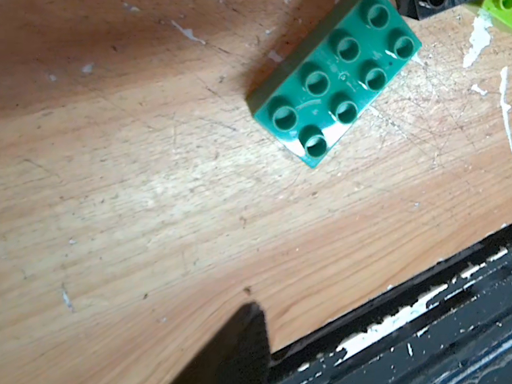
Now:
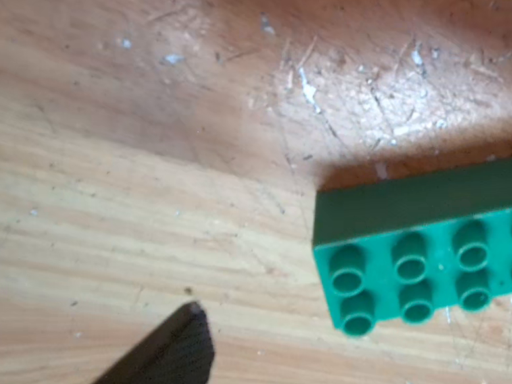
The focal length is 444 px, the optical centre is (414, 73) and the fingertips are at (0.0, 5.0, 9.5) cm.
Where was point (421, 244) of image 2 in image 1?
[316, 67]
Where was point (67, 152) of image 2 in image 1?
[65, 180]
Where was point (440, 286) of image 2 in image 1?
[352, 89]
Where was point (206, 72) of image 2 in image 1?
[115, 63]
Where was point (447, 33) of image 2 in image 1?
out of view
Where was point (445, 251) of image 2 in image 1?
[334, 62]
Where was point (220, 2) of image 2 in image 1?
[91, 11]
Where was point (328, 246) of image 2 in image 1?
[261, 109]
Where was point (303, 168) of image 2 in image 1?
[224, 89]
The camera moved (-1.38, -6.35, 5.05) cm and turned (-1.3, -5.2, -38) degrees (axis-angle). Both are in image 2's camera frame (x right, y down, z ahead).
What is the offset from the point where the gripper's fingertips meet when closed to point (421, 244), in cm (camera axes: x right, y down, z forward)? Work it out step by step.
Match in image 1: (316, 67)
Lens distortion: small
Without the rotation = (316, 67) rotated by (1.3, 5.2, 38) degrees = (382, 12)
Shift in y = 12 - 244 = -232 px
Pixels from centre = 12 - 73 = -61 px
Depth = (focal length * move down - pixels from centre * move ahead) / shift = (444 * (-6.35) - (-61) * 5.05) / (-232) = (-2819.4 - (-308.05)) / (-232) = -2511.35 / (-232) = 10.8 cm
Right of the camera ≈ 0.2 cm
Down from the camera ≈ 3.9 cm
From the fingertips = (right, down, depth) - fingertips = (0.2, 3.9, 10.8) - (0.0, 5.0, 9.5) = (0.2, -1.1, 1.3) cm
Between the fingers? no
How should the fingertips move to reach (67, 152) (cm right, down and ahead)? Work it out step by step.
Match in image 1: (65, 180)
Lens distortion: small
Without the rotation = (65, 180) rotated by (1.3, 5.2, 38) degrees = (134, -46)
Shift in y = -46 - 152 = -198 px
Pixels from centre = -46 - 73 = -119 px
Depth = (focal length * move down - pixels from centre * move ahead) / shift = (444 * (-6.35) - (-119) * 5.05) / (-198) = (-2819.4 - (-600.95)) / (-198) = -2218.45 / (-198) = 11.2 cm
Right of the camera = (x - centre x) * depth / focal length = (67 - 414) * 11.2 / 444 = -8.8 cm
Down from the camera = (y - centre y) * depth / focal length = (152 - 73) * 11.2 / 444 = 2.0 cm
From the fingertips = (right, down, depth) - fingertips = (-8.8, 2.0, 11.2) - (0.0, 5.0, 9.5) = (-8.8, -3.0, 1.7) cm
Between the fingers? no
